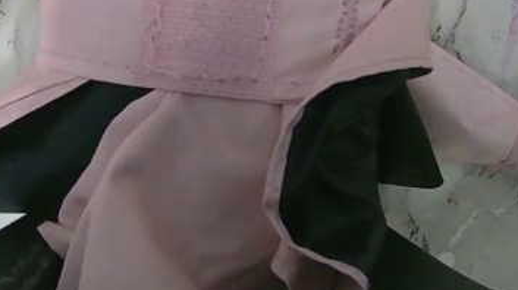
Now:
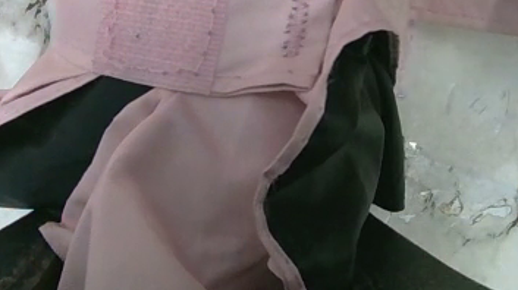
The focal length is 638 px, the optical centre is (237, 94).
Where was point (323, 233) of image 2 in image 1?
on the gripper
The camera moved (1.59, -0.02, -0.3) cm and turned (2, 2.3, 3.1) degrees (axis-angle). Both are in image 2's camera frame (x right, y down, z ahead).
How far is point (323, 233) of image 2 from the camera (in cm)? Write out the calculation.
In image 1: it moves with the camera, so can't triangulate
Depth ≈ 8.2 cm
